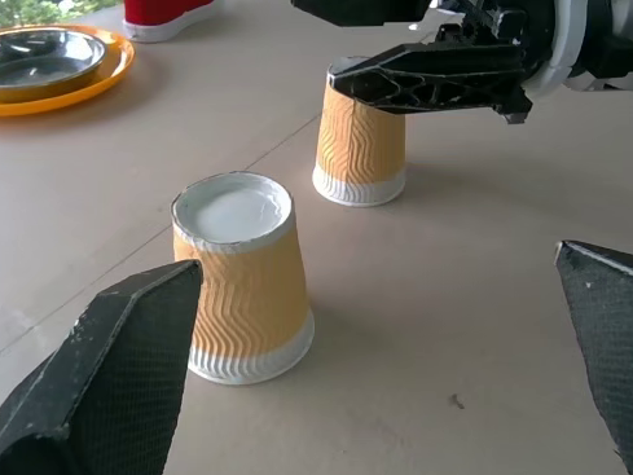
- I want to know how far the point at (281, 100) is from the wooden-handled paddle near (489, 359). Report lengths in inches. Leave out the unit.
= not in this picture
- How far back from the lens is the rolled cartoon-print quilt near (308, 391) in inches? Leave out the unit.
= not in frame
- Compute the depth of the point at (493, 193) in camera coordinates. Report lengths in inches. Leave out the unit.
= 14.8
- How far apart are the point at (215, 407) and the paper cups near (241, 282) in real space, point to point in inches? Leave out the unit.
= 2.5
